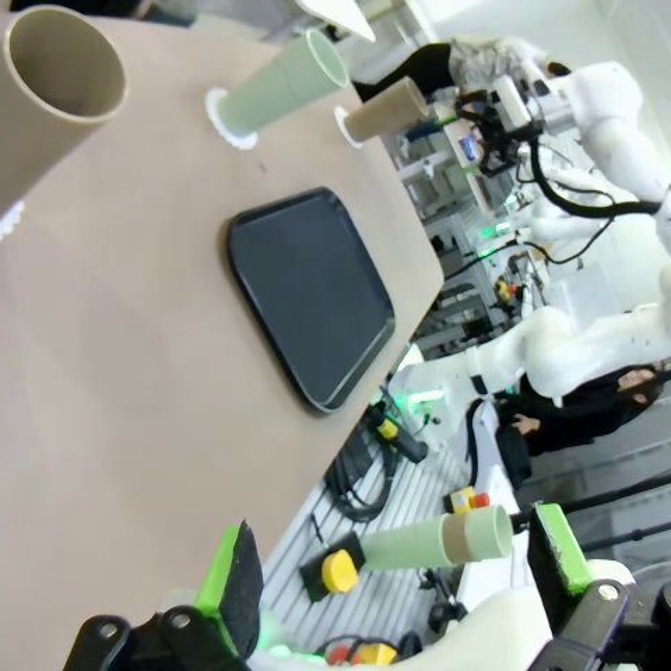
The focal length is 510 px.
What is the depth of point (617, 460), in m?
3.879
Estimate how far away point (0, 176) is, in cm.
23.3
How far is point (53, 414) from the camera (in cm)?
31.4
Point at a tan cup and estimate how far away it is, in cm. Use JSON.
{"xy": [53, 80], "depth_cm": 25.5}
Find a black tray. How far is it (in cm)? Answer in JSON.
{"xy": [308, 278], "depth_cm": 67.2}
